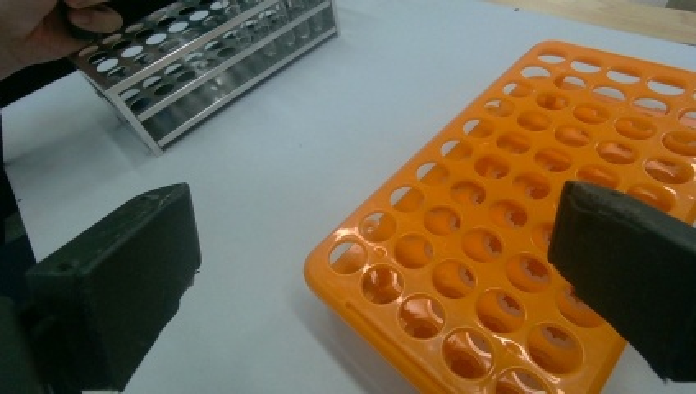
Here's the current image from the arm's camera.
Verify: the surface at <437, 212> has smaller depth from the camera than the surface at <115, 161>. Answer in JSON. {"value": true}
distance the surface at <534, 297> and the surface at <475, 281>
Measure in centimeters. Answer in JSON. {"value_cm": 2.4}
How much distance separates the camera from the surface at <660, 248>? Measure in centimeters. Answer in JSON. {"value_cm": 6.1}
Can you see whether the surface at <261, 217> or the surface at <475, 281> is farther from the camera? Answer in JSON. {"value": "surface at <261, 217>"}
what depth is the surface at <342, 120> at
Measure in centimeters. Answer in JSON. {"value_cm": 31.6}
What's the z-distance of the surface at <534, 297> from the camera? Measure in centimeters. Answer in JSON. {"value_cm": 14.6}
